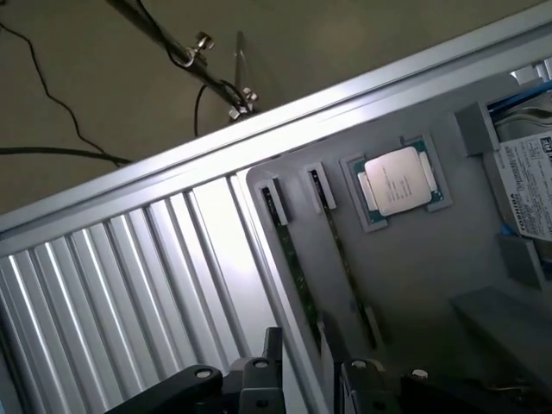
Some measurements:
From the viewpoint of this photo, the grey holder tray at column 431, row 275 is 252 millimetres away.
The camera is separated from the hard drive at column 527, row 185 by 194 millimetres.
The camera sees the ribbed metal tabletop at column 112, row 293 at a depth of 299 millimetres.
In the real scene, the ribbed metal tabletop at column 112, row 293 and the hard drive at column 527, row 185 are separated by 321 millimetres, point to point.
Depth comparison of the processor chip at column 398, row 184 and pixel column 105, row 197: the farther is pixel column 105, row 197.
